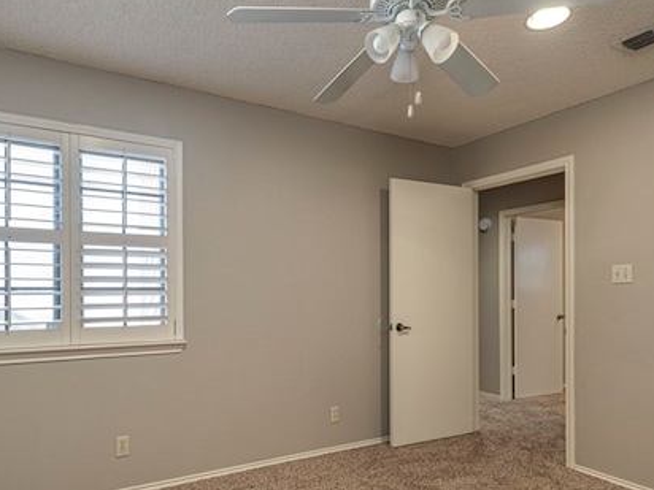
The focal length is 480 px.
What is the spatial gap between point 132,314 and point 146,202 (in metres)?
0.68

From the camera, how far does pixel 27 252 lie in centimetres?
243

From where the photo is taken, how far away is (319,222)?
3.54m

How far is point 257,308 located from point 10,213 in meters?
1.55

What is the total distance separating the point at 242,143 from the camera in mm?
3226

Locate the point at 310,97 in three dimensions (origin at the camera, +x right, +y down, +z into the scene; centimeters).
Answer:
(-12, -97, 322)

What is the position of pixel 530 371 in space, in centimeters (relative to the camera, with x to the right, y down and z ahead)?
(224, 141, 538)

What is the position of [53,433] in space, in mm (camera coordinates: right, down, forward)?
(-1489, 1026, 2459)

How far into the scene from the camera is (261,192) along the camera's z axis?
3281 mm

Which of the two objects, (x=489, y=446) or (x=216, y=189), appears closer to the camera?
(x=216, y=189)

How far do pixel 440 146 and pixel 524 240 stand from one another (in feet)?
6.06

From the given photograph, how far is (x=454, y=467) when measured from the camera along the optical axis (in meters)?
3.20

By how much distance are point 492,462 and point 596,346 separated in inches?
41.0

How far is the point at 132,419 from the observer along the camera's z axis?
8.85ft

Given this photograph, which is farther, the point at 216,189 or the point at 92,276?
the point at 216,189

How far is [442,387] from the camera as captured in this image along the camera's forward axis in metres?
3.87

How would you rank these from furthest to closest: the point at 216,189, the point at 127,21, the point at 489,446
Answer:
1. the point at 489,446
2. the point at 216,189
3. the point at 127,21

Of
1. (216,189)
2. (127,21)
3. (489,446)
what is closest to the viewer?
(127,21)

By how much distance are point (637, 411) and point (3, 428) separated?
11.8ft

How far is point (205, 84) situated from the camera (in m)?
2.97

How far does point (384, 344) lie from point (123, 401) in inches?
78.9

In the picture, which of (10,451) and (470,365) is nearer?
(10,451)

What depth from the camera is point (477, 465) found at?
10.7 ft
